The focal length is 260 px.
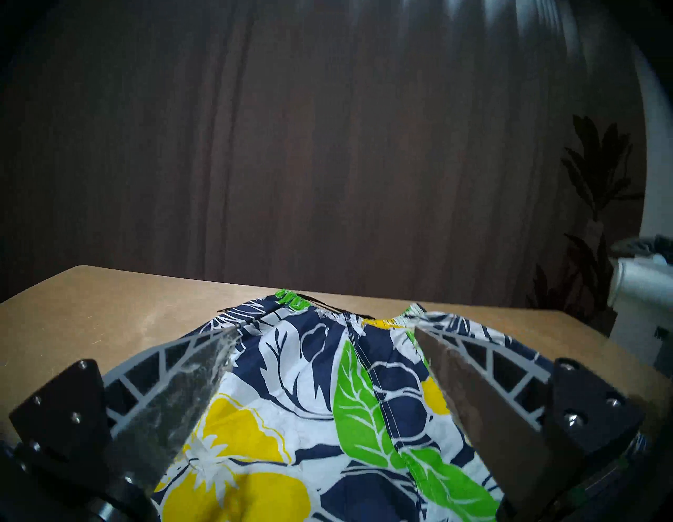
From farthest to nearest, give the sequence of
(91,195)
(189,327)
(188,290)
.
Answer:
(91,195) → (188,290) → (189,327)

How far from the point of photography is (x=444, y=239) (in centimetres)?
118.5

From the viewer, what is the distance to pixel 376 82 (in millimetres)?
1020

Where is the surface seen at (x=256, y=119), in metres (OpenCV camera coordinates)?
(-0.315, -0.573, 0.998)

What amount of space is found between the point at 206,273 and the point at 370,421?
3.552 ft

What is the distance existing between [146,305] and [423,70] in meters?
1.303

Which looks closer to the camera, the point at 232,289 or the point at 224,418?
the point at 224,418

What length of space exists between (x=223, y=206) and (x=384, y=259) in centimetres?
75.7

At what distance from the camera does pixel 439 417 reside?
0.235 m

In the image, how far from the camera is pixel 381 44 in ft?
3.227

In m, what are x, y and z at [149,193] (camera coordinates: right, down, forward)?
(-0.786, -0.282, 1.005)

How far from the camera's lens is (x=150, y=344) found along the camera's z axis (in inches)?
10.71

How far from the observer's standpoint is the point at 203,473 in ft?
0.433

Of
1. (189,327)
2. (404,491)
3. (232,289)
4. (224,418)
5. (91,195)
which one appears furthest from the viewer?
(91,195)

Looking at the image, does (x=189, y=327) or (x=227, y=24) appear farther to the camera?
(x=227, y=24)

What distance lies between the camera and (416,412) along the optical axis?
0.760 ft

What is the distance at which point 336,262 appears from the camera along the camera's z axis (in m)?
1.183

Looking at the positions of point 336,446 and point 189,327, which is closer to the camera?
point 336,446

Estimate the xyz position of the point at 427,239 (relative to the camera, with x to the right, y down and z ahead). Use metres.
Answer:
(0.442, -0.095, 1.184)

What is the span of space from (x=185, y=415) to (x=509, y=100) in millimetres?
1549

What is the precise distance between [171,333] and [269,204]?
85.5cm

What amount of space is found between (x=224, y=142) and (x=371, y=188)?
648 mm

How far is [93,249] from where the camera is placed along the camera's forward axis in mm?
1018
